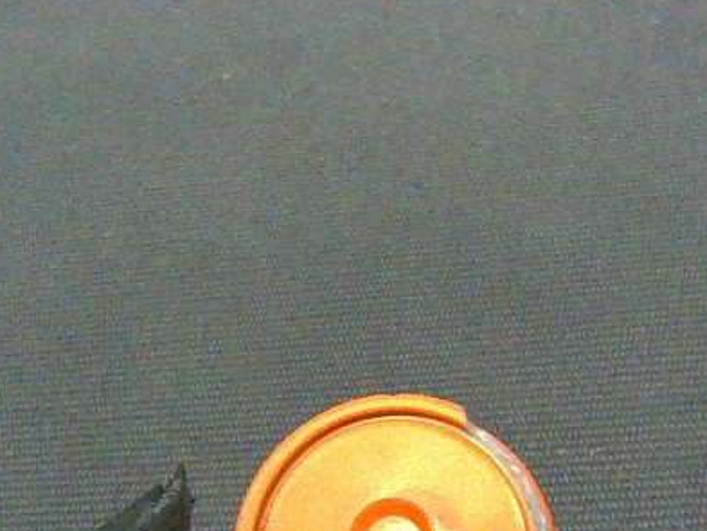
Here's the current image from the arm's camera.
Question: Camera distance of the spot at [254, 269]?
A. 38 cm
B. 24 cm
Answer: B.

Question: What is the distance between the camera and the spot at [535, 407]?
A. 19 cm
B. 31 cm
Answer: A.

Question: The spot at [540, 501] is how far from the camera?
A. 10 cm
B. 7 cm
Answer: A.

Question: Could you estimate how far the spot at [225, 128] is from the camera?
A. 16 cm
B. 28 cm
Answer: B.

Question: The spot at [141, 456] and the spot at [643, 99]: how much farther off is the second one?
A. 6 cm
B. 12 cm
Answer: A.

Question: How far is the spot at [376, 317] from where the picture was taken?
A. 22 cm
B. 82 cm
C. 160 cm
D. 42 cm
Answer: A.

